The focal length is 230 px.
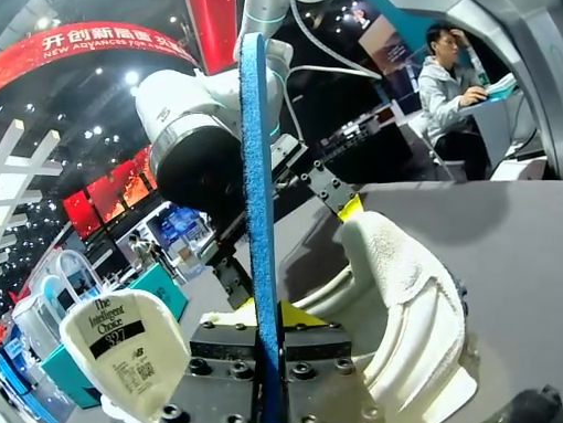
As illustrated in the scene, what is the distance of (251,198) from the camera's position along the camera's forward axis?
0.268 feet

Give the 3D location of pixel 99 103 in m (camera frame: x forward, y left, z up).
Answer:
(3.855, 4.303, 2.608)

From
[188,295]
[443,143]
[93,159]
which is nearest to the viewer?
[188,295]

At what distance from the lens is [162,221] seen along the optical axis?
17.868 feet

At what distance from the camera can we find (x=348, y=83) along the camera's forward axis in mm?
2335

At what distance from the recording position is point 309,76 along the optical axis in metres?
2.279

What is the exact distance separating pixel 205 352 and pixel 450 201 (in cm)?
34.4

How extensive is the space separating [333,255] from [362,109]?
2.536 meters

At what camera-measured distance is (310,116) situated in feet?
7.595

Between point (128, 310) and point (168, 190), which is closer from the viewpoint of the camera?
point (128, 310)

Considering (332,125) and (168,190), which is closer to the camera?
(168,190)

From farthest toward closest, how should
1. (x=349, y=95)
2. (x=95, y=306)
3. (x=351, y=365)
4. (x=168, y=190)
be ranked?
(x=349, y=95), (x=168, y=190), (x=95, y=306), (x=351, y=365)

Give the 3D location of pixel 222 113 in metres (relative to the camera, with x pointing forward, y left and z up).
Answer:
(0.239, 0.065, 0.110)

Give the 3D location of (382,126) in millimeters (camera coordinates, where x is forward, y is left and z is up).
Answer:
(2415, -1173, 992)

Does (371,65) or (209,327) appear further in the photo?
(371,65)

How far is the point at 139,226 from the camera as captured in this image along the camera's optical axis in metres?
5.181

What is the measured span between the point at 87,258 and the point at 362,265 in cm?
682.8

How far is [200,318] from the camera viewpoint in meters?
0.447

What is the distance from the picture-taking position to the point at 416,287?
3.16 inches

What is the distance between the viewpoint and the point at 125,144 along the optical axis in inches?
194.51

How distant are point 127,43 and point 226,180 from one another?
5007 millimetres

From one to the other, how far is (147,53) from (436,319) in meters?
5.646

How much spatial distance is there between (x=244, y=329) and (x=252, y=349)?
0.013 m
